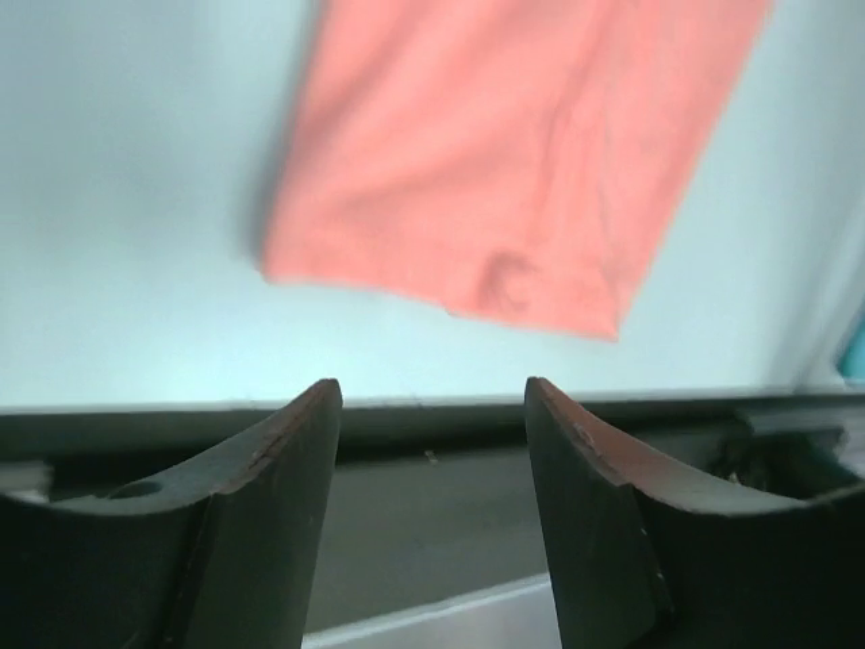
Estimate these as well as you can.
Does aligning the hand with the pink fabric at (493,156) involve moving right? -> yes
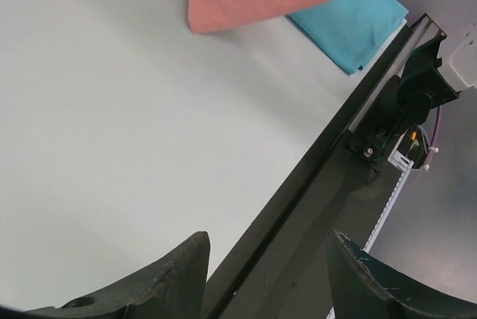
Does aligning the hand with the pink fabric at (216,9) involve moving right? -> no
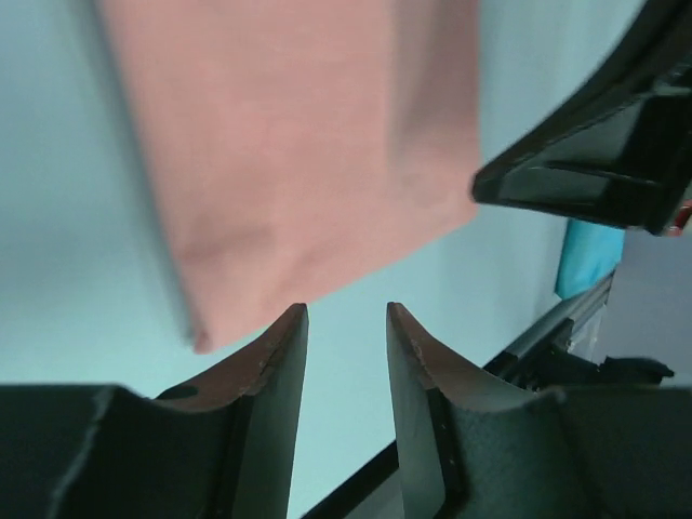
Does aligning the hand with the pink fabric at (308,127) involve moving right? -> no
